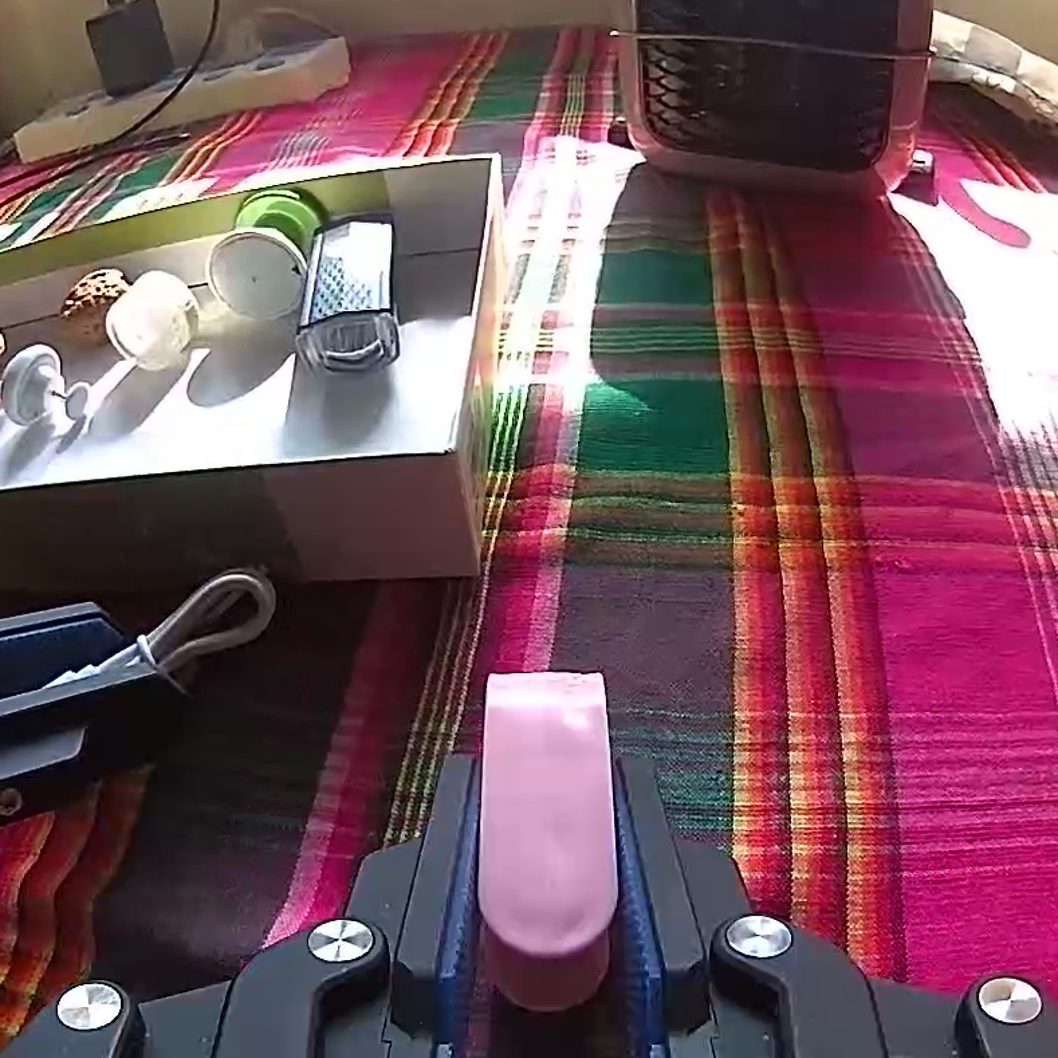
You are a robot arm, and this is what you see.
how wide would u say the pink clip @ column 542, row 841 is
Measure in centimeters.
around 1.8 centimeters
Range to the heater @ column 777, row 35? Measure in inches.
around 9.3 inches
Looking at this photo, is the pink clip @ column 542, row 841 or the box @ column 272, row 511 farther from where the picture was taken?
the box
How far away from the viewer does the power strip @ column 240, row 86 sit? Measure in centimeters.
around 42.5 centimeters
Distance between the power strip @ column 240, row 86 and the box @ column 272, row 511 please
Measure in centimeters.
around 41.5 centimeters
